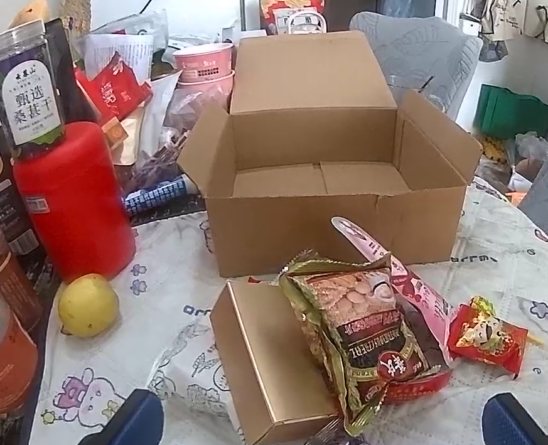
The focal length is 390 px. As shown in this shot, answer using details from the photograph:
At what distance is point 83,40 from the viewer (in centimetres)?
58.6

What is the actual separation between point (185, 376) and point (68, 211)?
0.199m

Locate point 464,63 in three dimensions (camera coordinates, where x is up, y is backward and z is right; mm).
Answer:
(311, -612, 340)

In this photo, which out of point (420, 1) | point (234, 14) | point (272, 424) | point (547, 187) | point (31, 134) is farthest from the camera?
point (420, 1)

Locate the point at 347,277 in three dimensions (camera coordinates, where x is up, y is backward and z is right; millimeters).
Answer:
(-33, -228, 44)

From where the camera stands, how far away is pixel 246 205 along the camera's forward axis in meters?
0.318

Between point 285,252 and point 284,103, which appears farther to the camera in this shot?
point 284,103

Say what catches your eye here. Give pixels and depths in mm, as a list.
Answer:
- cereal bag (371, 333): 208 mm
- lemon (88, 305): 298 mm
- red canister (73, 198): 321 mm

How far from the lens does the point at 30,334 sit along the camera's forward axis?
307mm

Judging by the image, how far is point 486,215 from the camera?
1.375ft

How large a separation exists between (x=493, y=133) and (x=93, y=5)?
2138 mm

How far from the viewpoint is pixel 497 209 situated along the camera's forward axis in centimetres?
42.9

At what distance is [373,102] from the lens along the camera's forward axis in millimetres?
511

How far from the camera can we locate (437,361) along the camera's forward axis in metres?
0.236

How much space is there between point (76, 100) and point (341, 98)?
349 millimetres

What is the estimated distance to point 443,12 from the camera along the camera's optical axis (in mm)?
1683

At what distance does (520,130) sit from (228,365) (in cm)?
229.5

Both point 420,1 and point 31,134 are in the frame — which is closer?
point 31,134
